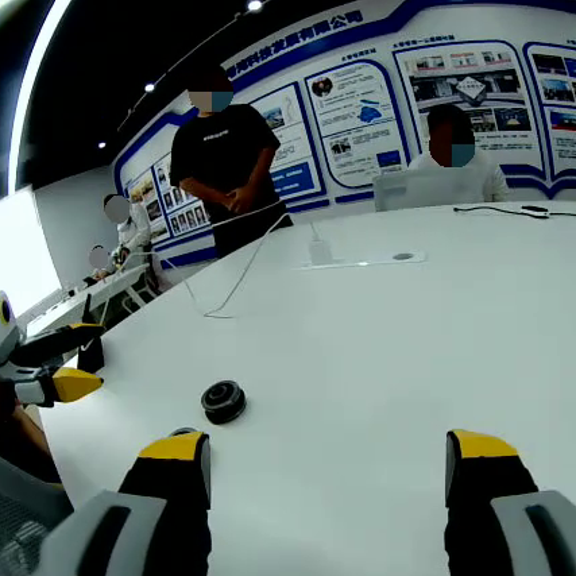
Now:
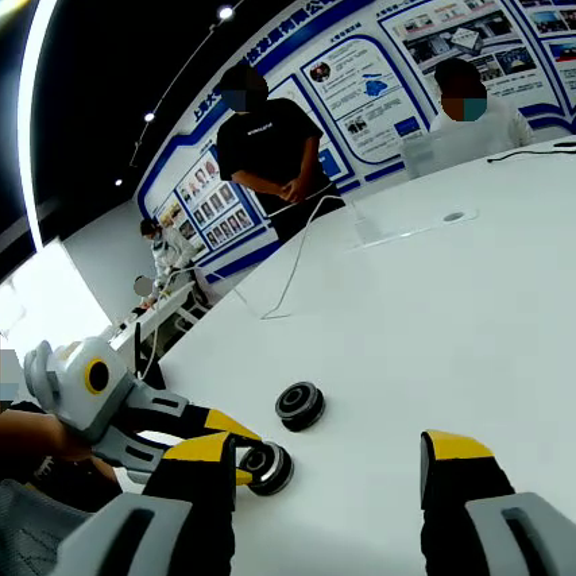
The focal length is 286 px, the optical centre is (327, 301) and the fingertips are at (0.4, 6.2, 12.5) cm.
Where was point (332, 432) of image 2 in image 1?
[252, 429]
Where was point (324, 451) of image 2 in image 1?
[244, 445]
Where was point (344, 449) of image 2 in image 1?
[264, 446]
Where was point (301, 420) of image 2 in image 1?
[222, 414]
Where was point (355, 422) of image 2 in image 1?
[276, 423]
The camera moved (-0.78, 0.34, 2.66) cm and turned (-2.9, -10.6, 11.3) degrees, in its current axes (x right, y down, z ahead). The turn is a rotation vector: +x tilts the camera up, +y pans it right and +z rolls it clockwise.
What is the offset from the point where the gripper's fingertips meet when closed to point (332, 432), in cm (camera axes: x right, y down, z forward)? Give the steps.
In image 1: (252, 429)
Lens distortion: too large to triangulate
Estimated depth ≈ 20.7 cm
Right of the camera ≈ 0.4 cm
Down from the camera ≈ 10.2 cm
Offset = (right, down, depth) − fingertips = (0.4, 10.2, 20.7) − (0.4, 6.2, 12.5) = (0.0, 4.0, 8.2) cm
Would the fingertips close on that exact spot? no
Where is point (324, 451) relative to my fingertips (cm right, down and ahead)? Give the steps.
In image 1: (244, 445)
Lens distortion: too large to triangulate
Estimated depth ≈ 19.3 cm
Right of the camera ≈ -0.3 cm
Down from the camera ≈ 11.2 cm
Offset = (right, down, depth) − fingertips = (-0.3, 11.2, 19.3) − (0.4, 6.2, 12.5) = (-0.7, 5.0, 6.8) cm
Would the fingertips close on that exact spot? no
